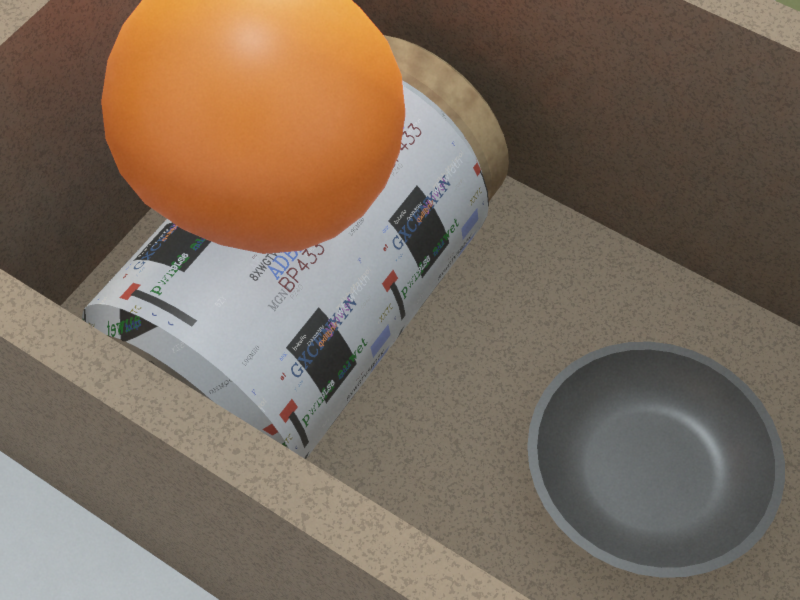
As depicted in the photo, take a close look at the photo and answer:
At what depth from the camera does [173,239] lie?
14.21 inches

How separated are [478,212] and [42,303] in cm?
15.4

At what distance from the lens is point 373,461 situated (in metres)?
0.405

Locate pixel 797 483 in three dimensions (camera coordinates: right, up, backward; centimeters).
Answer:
(12.8, -5.9, -40.1)

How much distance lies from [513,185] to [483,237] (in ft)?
0.085

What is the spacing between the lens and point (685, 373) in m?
0.408

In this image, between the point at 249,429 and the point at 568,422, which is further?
the point at 568,422

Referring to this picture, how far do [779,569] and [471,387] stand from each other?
113 mm

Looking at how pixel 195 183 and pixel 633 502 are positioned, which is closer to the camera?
pixel 195 183

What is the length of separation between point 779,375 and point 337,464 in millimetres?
152

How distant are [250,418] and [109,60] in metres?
0.103

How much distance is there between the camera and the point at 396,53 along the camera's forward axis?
39.5 cm

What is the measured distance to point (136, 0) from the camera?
386 mm

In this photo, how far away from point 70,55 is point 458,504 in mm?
182

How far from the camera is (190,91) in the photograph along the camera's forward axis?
29.1 centimetres

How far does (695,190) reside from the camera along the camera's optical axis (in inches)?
16.11

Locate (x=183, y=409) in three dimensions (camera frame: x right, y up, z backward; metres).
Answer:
(-0.049, -0.025, -0.285)

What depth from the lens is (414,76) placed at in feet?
1.281

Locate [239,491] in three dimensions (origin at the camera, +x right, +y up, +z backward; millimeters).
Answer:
(-35, -42, -276)

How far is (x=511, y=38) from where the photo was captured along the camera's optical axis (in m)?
0.405

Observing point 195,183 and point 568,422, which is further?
point 568,422
